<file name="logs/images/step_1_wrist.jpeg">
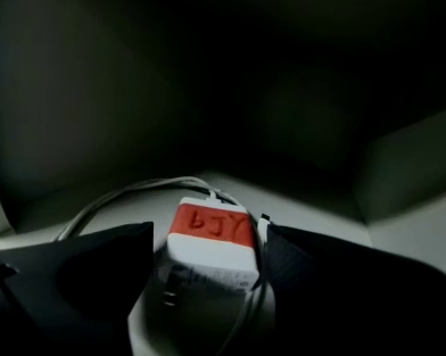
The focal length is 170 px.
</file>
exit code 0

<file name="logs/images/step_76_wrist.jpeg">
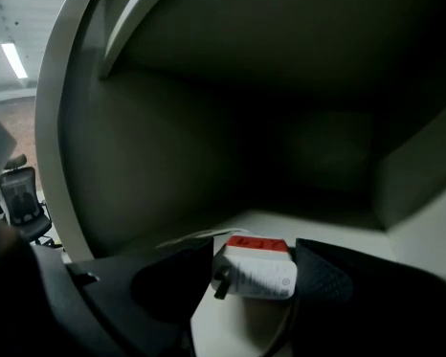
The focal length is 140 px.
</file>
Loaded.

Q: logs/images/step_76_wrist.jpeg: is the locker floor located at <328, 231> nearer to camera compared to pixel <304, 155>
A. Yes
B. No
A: A
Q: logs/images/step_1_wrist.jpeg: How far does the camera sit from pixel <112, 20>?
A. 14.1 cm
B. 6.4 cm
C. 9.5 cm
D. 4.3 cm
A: C
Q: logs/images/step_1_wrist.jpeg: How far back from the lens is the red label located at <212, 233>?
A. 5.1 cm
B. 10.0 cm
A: B
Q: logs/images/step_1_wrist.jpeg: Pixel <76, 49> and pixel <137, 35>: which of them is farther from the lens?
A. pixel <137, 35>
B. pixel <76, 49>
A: A
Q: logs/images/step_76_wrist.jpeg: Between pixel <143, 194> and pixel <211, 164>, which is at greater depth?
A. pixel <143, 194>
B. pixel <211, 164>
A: B
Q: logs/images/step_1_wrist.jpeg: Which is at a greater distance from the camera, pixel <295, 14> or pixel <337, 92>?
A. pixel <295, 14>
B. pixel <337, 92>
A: B
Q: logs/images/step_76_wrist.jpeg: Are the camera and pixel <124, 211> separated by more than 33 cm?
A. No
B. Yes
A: A
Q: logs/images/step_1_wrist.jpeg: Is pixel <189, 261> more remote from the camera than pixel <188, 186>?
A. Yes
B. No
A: B
